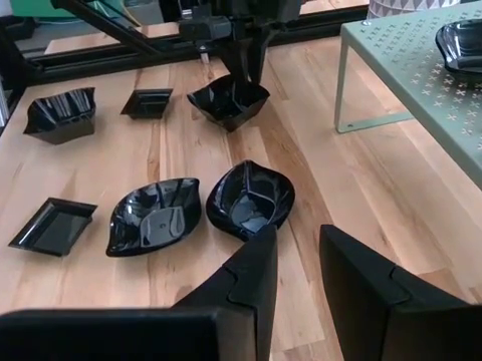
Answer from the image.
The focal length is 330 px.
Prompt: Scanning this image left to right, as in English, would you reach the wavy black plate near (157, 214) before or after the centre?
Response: before

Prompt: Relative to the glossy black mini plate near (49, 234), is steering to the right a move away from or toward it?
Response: away from

